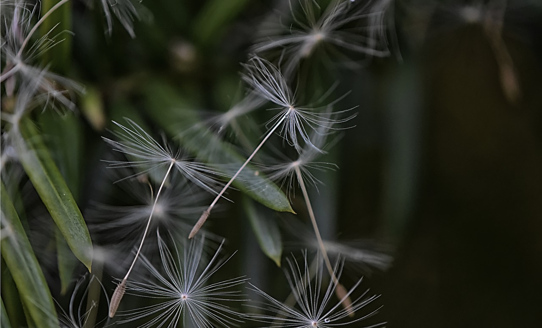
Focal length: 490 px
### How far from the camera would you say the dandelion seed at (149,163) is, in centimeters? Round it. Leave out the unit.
4

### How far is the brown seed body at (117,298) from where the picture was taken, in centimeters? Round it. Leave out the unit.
4

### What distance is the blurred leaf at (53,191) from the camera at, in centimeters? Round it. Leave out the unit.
4

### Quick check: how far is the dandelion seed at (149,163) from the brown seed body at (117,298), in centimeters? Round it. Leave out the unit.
1

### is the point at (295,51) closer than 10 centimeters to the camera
Yes

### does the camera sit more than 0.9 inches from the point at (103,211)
Yes

